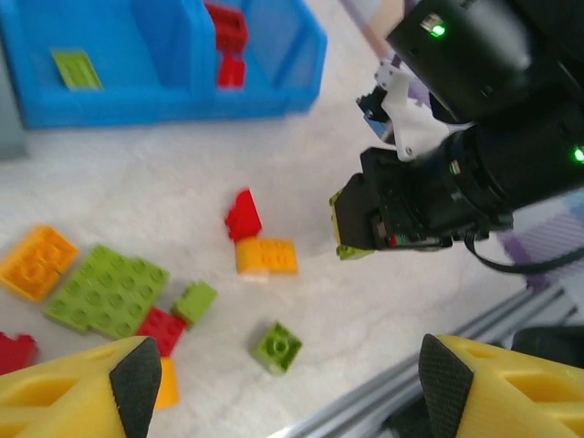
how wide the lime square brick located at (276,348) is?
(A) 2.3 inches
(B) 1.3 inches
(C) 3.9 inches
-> (B) 1.3 inches
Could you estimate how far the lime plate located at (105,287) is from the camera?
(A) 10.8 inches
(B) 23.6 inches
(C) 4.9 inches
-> (A) 10.8 inches
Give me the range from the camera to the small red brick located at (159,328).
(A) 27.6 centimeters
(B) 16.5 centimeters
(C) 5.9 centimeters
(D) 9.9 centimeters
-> (A) 27.6 centimeters
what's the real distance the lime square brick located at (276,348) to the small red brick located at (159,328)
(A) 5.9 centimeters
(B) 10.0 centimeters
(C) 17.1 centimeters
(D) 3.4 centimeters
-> (B) 10.0 centimeters
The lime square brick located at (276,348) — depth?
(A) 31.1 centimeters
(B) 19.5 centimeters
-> (A) 31.1 centimeters
